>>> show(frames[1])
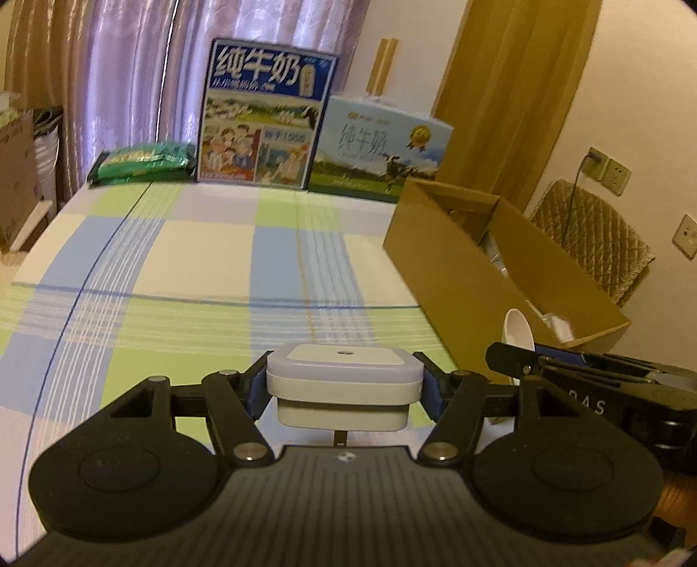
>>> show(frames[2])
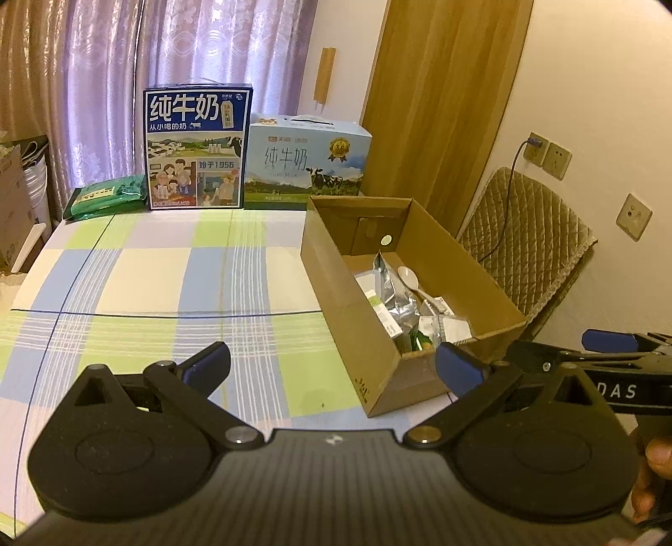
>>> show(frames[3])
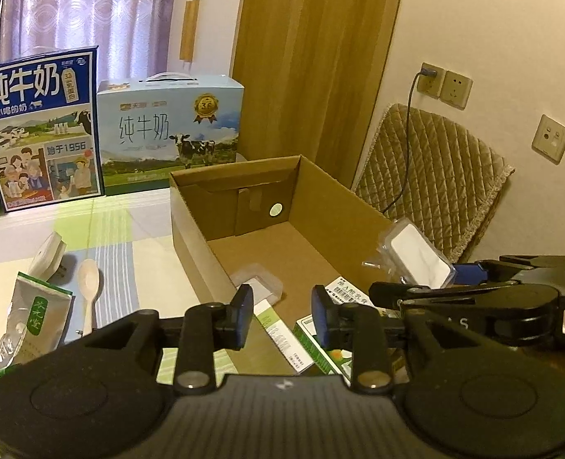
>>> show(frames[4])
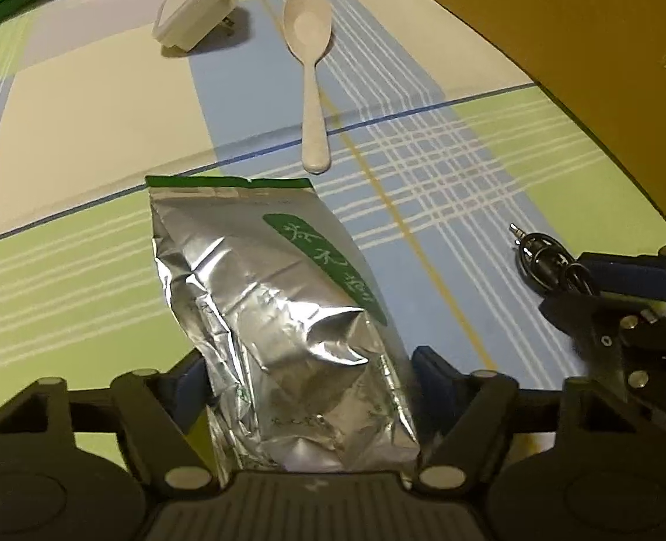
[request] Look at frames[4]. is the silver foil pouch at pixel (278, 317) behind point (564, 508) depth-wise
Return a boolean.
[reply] True
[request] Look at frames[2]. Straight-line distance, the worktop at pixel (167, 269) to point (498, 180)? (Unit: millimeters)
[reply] Straight-line distance, the worktop at pixel (167, 269) to point (498, 180): 937 mm.
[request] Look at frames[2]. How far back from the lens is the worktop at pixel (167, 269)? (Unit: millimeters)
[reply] The distance from the camera to the worktop at pixel (167, 269) is 499 mm.
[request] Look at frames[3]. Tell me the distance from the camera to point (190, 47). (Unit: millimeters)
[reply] The z-distance from the camera to point (190, 47) is 847 mm.
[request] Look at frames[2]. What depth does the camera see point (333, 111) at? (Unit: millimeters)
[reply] Looking through the camera, point (333, 111) is about 961 mm away.
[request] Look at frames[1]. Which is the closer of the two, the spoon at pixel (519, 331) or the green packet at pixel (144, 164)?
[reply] Comparing the spoon at pixel (519, 331) with the green packet at pixel (144, 164), the nearer to the camera is the spoon.
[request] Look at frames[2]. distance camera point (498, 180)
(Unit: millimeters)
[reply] Looking through the camera, point (498, 180) is about 868 mm away.
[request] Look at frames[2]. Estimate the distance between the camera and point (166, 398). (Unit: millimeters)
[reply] The scene depth at point (166, 398) is 70 mm.
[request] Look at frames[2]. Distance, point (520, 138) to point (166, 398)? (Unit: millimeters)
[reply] The distance from point (520, 138) to point (166, 398) is 1089 mm.
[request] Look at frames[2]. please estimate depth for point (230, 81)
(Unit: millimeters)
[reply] Measured from the camera, point (230, 81) is 1249 mm away.
